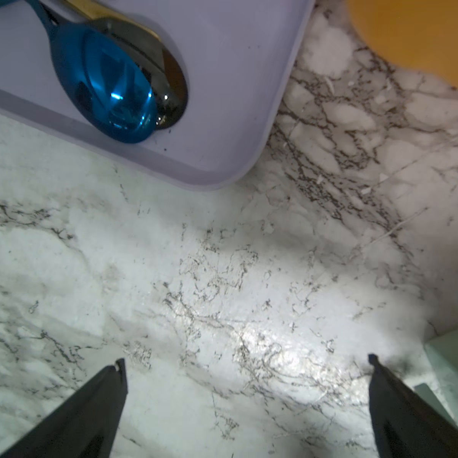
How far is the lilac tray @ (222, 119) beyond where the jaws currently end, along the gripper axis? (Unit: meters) 0.082
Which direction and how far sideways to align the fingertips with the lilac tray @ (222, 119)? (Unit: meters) left 0.009
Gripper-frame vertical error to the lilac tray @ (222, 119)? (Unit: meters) up 0.077
